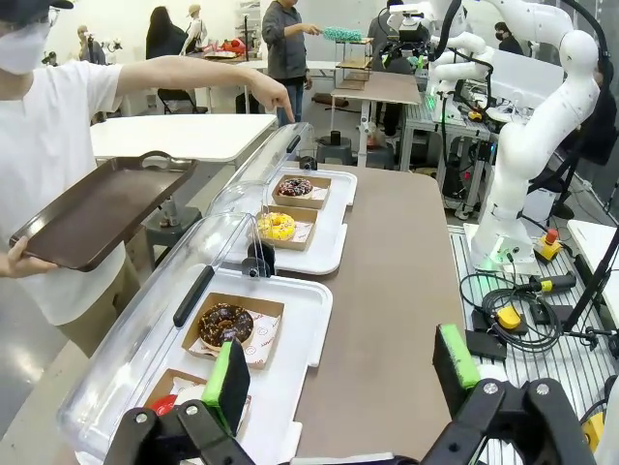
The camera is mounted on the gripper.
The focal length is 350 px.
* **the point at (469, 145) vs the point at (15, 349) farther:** the point at (469, 145)
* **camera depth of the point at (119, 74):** 66 cm
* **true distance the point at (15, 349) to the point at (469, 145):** 347 cm
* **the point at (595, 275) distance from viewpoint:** 54 cm
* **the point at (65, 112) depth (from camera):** 58 cm
